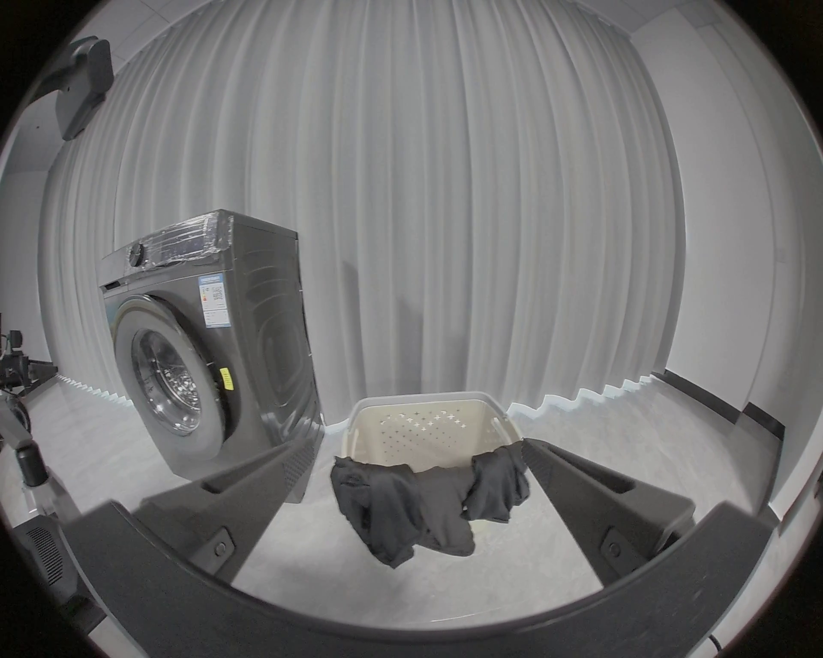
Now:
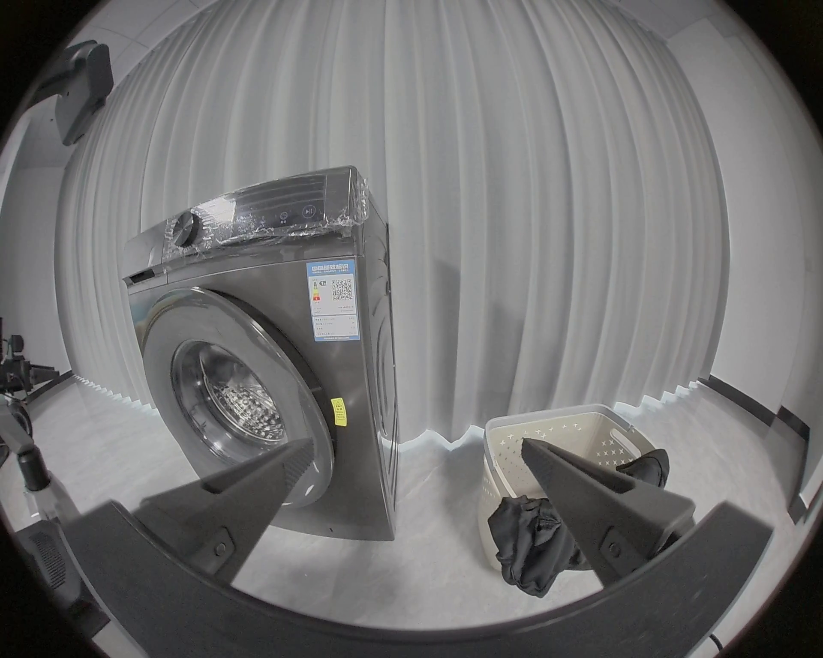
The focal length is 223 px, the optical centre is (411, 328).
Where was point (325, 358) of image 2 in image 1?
[214, 340]
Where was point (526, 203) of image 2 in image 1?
[420, 205]
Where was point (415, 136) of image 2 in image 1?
[325, 153]
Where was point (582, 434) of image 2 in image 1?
[470, 421]
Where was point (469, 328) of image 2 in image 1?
[374, 321]
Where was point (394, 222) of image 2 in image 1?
[303, 231]
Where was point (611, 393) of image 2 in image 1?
[536, 385]
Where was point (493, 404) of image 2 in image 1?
[408, 392]
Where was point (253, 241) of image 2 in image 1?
[171, 264]
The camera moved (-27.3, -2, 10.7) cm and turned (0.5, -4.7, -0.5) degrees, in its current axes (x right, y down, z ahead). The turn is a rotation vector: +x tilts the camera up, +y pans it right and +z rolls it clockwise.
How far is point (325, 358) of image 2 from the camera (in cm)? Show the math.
Same point in image 1: (214, 340)
Lens distortion: too large to triangulate
Depth by eye ~ 31.8 cm
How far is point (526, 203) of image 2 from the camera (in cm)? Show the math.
Same point in image 1: (420, 205)
Lens distortion: too large to triangulate
Depth by eye ~ 61.5 cm
